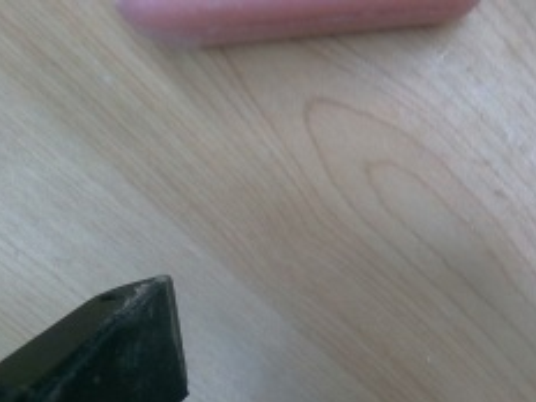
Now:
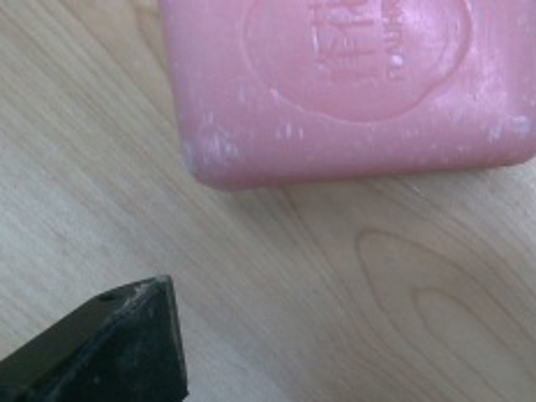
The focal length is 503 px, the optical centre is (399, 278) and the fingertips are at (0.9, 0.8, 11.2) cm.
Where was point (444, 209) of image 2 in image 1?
[394, 75]
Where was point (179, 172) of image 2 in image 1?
[113, 37]
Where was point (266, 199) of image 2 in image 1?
[209, 69]
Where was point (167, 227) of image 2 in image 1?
[104, 100]
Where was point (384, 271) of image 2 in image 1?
[335, 143]
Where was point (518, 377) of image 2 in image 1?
[479, 255]
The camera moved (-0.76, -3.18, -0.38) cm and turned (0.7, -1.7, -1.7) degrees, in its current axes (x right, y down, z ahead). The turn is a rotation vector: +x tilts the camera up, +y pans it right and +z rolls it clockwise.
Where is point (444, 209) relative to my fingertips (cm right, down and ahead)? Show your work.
In image 1: (394, 75)
Lens distortion: small
Corrected for the turn = (394, 75) rotated by (-0.7, 1.7, 1.7) degrees = (415, 82)
Shift in y = 82 − 209 = -127 px
Pixels from centre = 82 − 278 = -196 px
Depth = (focal length × move down − pixels from centre × move ahead) / shift = (503 × (-3.18) − (-196) × (-0.38)) / (-127) = (-1599.54 − 74.48) / (-127) = -1674.02 / (-127) = 13.2 cm
Right of the camera = (x − centre x) × depth / focal length = (444 − 399) × 13.2 / 503 = 1.2 cm
Down from the camera = (y − centre y) × depth / focal length = (209 − 278) × 13.2 / 503 = -1.8 cm
From the fingertips = (right, down, depth) − fingertips = (1.2, -1.8, 13.2) − (0.9, 0.8, 11.2) = (0.3, -2.6, 2.0) cm
If I closed now, would that point be between the fingertips? no
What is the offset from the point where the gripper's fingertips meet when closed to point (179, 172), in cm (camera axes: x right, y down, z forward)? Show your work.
In image 1: (113, 37)
Lens distortion: small
Corrected for the turn = (113, 37) rotated by (-0.7, 1.7, 1.7) degrees = (141, 40)
Shift in y = 40 − 172 = -132 px
Pixels from centre = 40 − 278 = -238 px
Depth = (focal length × move down − pixels from centre × move ahead) / shift = (503 × (-3.18) − (-238) × (-0.38)) / (-132) = (-1599.54 − 90.44) / (-132) = -1689.98 / (-132) = 12.8 cm
Right of the camera = (x − centre x) × depth / focal length = (179 − 399) × 12.8 / 503 = -5.6 cm
Down from the camera = (y − centre y) × depth / focal length = (172 − 278) × 12.8 / 503 = -2.7 cm
From the fingertips = (right, down, depth) − fingertips = (-5.6, -2.7, 12.8) − (0.9, 0.8, 11.2) = (-6.5, -3.5, 1.6) cm
If I closed now, would that point be between the fingertips? no
